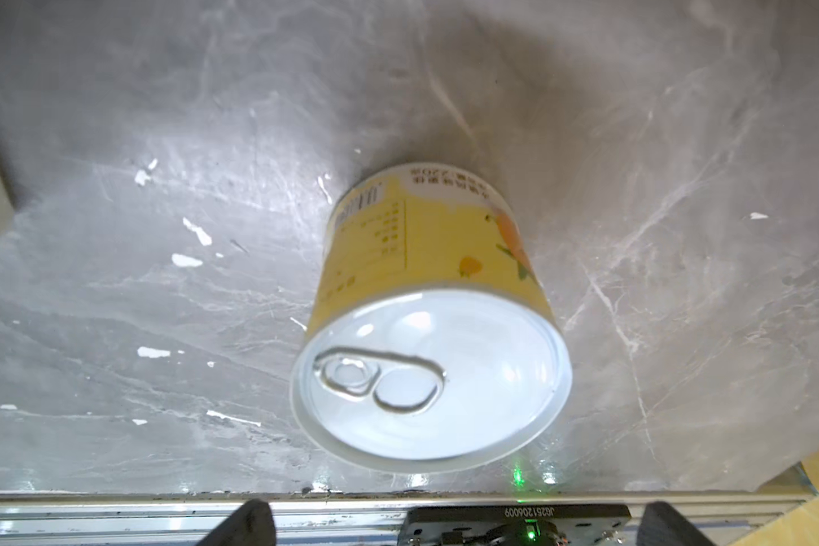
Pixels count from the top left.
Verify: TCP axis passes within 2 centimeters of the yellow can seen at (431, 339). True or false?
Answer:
false
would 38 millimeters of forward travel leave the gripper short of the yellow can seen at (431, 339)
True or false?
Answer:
false
